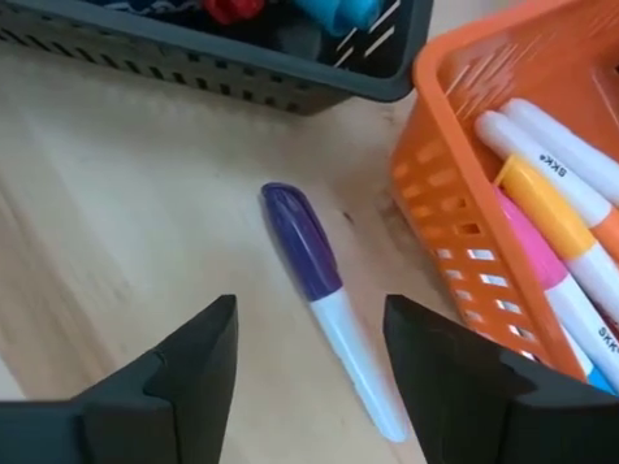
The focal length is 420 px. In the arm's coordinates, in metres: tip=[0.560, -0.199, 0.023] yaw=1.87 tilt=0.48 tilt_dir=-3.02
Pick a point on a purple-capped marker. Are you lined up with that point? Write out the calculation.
Purple-capped marker: at (328, 306)
Where the gripper would land: (296, 302)
Error right in the image ≈ 0.008 m
Error up in the image ≈ 0.000 m
Image right, in the arm's axes = (cos(yaw), sin(yaw)) = (cos(1.87), sin(1.87)) = (-0.295, 0.956)
Image up, in the arm's axes = (-sin(yaw), cos(yaw)) = (-0.956, -0.295)
Move = error right * image right + error up * image up = 0.008 * (-0.295, 0.956) + 0.000 * (-0.956, -0.295) = (-0.002, 0.008) m
Goal = tip + move = (0.560, -0.199) + (-0.002, 0.008) = (0.558, -0.191) m
Distance to move = sqrt((-0.002)^2 + 0.008^2) = 0.008 m
Lined up (within 0.02 m)? 0.008 < 0.02, so yes
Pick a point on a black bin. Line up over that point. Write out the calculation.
Black bin: at (242, 59)
Where the gripper would land: (296, 302)
Error right in the image ≈ -0.019 m
Error up in the image ≈ 0.053 m
Image right, in the arm's axes = (cos(yaw), sin(yaw)) = (cos(1.87), sin(1.87)) = (-0.295, 0.956)
Image up, in the arm's axes = (-sin(yaw), cos(yaw)) = (-0.956, -0.295)
Move = error right * image right + error up * image up = -0.019 * (-0.295, 0.956) + 0.053 * (-0.956, -0.295) = (-0.045, -0.034) m
Goal = tip + move = (0.560, -0.199) + (-0.045, -0.034) = (0.515, -0.233) m
Distance to move = sqrt((-0.045)^2 + (-0.034)^2) = 0.056 m
Lined up before the move (within 0.02 m)? 0.056 >= 0.02, so no
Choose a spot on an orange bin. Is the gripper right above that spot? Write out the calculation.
Orange bin: at (557, 195)
Where the gripper would land: (296, 302)
Error right in the image ≈ 0.081 m
Error up in the image ≈ 0.035 m
Image right, in the arm's axes = (cos(yaw), sin(yaw)) = (cos(1.87), sin(1.87)) = (-0.295, 0.956)
Image up, in the arm's axes = (-sin(yaw), cos(yaw)) = (-0.956, -0.295)
Move = error right * image right + error up * image up = 0.081 * (-0.295, 0.956) + 0.035 * (-0.956, -0.295) = (-0.057, 0.067) m
Goal = tip + move = (0.560, -0.199) + (-0.057, 0.067) = (0.503, -0.132) m
Distance to move = sqrt((-0.057)^2 + 0.067^2) = 0.088 m
Lined up (within 0.02 m)? 0.088 >= 0.02, so no
